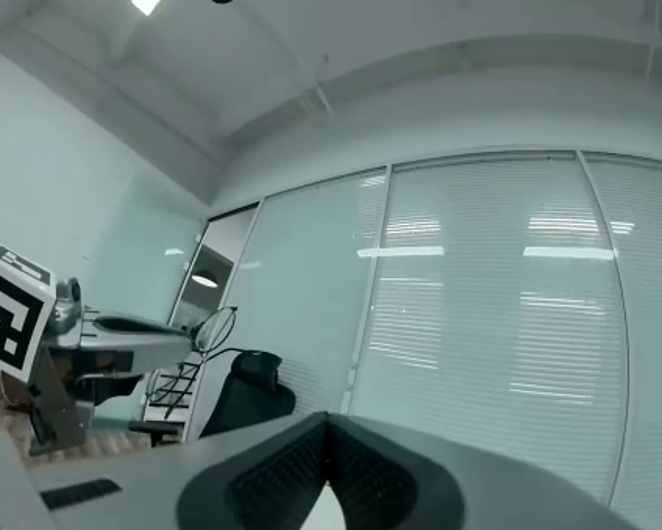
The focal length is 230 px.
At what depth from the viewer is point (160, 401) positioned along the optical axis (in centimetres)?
180.2

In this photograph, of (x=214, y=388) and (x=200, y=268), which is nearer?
(x=214, y=388)

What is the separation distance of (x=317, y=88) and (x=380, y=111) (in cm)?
55.1

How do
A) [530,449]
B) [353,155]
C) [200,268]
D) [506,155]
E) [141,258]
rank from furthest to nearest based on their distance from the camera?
[200,268], [141,258], [353,155], [506,155], [530,449]

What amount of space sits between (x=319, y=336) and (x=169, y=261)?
1.965m

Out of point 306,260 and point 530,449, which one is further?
point 306,260

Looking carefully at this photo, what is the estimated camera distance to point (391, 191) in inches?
54.49

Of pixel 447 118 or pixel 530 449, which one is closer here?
pixel 530 449

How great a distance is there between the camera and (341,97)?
88.43 inches

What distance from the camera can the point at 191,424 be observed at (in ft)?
4.265

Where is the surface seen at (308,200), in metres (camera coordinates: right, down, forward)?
(-0.165, -0.467, 1.717)

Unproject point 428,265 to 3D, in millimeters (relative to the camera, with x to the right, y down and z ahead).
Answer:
(453, -7, 1050)

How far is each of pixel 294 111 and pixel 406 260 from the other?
2280 mm

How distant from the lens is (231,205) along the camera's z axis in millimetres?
2341

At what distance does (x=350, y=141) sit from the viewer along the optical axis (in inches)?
71.48

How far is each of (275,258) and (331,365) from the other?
84.2cm

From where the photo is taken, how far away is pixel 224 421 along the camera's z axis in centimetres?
100.5

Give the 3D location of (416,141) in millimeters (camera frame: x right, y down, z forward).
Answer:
(552, -836, 1464)

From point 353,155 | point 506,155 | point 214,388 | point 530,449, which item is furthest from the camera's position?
point 353,155

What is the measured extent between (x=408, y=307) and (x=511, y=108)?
60.19 inches

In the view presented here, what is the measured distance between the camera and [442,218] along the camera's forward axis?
1.131 m

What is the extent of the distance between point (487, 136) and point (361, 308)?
4.211ft

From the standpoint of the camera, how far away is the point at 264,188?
84.24 inches
